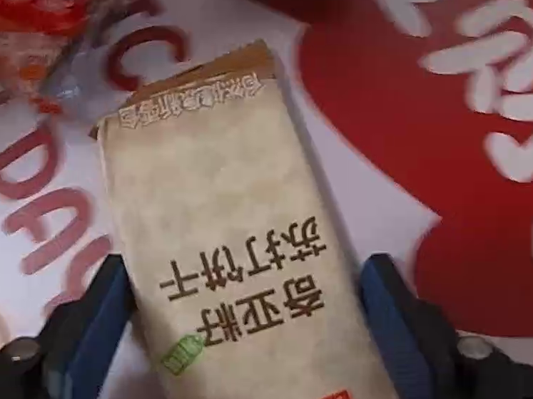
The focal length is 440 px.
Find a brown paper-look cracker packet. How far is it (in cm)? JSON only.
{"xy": [259, 343], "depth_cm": 10.4}
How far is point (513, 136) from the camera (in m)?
0.140
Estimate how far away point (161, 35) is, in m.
0.154
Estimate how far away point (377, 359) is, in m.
0.102
